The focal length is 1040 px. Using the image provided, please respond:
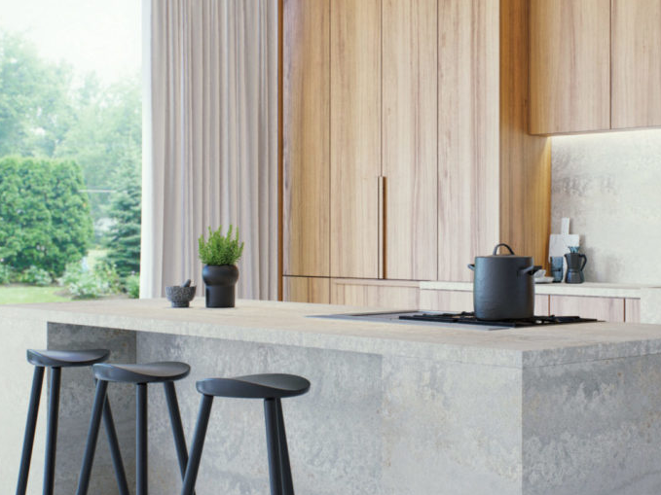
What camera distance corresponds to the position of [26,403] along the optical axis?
4095mm

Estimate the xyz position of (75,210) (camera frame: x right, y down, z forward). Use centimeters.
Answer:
(-241, -35, 1020)

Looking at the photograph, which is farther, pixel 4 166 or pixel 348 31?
pixel 4 166

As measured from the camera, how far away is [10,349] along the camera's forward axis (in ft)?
13.9

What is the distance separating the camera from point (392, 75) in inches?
253

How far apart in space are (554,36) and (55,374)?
11.3 ft

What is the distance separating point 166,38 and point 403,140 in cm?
167

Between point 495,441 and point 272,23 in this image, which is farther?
point 272,23

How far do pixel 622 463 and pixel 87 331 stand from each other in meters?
2.33

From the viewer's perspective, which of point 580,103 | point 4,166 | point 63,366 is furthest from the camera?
point 4,166

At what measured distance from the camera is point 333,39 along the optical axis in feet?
22.5

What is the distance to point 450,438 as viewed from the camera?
2447 mm

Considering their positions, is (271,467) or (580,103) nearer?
(271,467)

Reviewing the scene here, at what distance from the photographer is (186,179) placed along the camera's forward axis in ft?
22.4

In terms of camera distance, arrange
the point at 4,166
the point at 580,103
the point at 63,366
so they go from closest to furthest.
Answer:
the point at 63,366 < the point at 580,103 < the point at 4,166

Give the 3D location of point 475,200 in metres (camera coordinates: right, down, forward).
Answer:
(0.83, -0.27, 5.94)

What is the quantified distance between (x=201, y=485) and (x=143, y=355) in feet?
1.95

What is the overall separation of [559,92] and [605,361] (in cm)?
357

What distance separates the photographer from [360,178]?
21.9 feet

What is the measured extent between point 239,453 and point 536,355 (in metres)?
1.75

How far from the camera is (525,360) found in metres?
2.26

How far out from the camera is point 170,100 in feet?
22.2

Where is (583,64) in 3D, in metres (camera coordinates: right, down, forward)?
(1.39, -1.01, 5.65)
